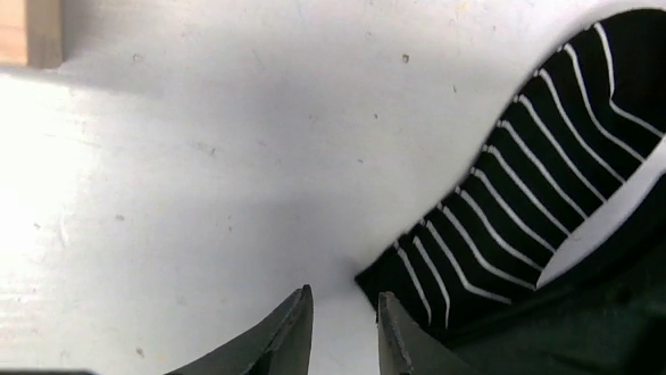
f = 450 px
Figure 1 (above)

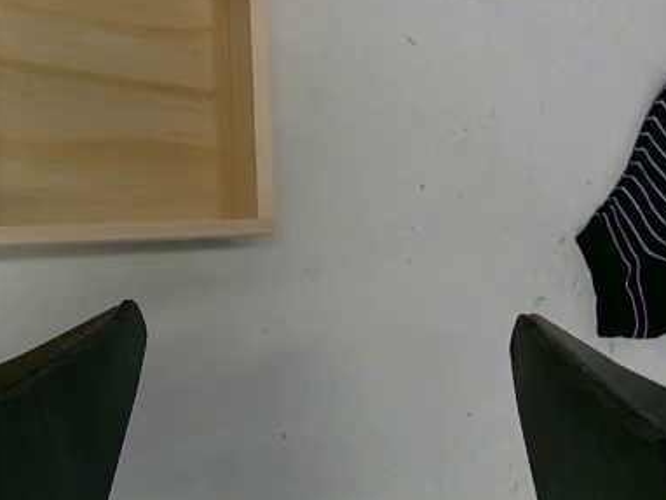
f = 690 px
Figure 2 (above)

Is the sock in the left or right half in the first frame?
right
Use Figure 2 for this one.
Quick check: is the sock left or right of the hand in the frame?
right
